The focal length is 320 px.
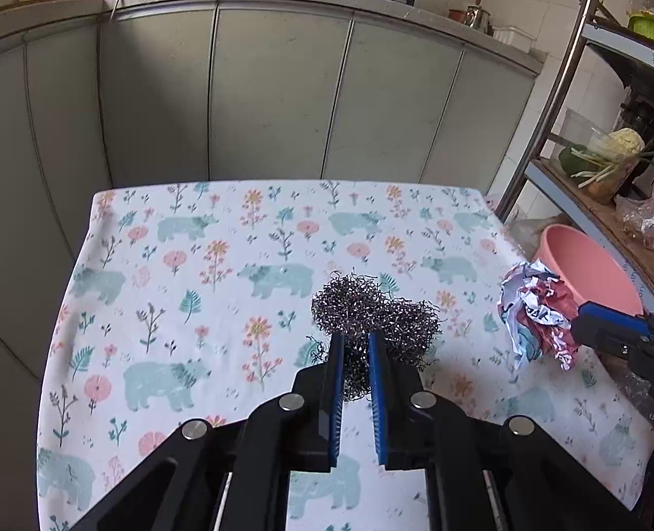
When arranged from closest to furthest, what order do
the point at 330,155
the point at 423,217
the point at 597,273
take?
1. the point at 423,217
2. the point at 597,273
3. the point at 330,155

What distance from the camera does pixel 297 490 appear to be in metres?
0.150

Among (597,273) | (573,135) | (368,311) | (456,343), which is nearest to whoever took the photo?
(368,311)

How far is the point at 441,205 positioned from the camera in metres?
0.398

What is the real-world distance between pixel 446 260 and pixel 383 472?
0.230 meters

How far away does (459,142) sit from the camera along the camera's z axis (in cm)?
106.4

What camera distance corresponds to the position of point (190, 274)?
0.845 feet

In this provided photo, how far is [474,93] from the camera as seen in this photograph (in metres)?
0.920

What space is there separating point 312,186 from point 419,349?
0.264m

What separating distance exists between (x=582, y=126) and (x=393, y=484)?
0.723 meters

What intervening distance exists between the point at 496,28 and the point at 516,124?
422 millimetres

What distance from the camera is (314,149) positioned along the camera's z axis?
3.313ft

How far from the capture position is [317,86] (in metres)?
0.853

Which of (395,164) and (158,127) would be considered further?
(395,164)

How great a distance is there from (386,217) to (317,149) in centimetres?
73.8

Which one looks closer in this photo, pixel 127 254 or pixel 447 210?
pixel 127 254

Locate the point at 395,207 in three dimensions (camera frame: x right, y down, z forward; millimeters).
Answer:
(83, -71, 375)

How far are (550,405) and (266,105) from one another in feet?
3.209

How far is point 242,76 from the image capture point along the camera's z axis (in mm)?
784

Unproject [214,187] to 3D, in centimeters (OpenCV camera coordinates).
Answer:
(-12.8, -8.6, 33.4)

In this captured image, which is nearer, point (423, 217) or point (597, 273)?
point (423, 217)

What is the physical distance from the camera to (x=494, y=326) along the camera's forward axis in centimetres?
26.6

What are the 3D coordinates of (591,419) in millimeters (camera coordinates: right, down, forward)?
(238, 145, 188)
